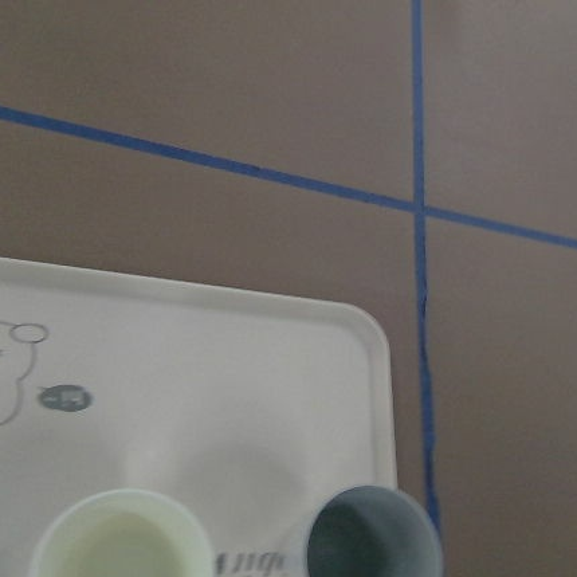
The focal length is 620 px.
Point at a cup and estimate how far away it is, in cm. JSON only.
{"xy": [121, 569], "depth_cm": 34.4}
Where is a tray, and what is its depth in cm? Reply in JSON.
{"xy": [239, 403], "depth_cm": 40.4}
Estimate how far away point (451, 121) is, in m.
0.56
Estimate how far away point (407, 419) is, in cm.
44.7
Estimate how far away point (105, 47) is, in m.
0.45
